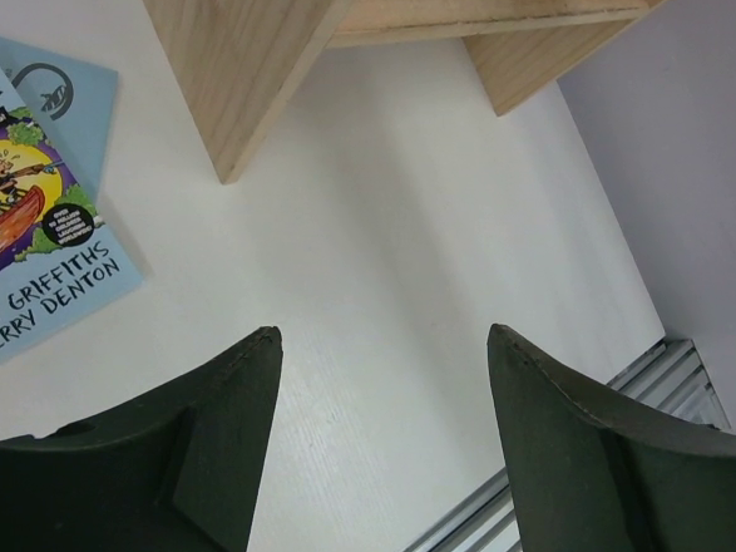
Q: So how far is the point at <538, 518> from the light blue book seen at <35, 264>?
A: Roughly 362 mm.
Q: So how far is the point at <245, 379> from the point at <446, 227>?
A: Roughly 467 mm.
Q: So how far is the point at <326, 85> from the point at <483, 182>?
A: Roughly 222 mm.
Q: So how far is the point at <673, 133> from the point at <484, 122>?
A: Roughly 275 mm.
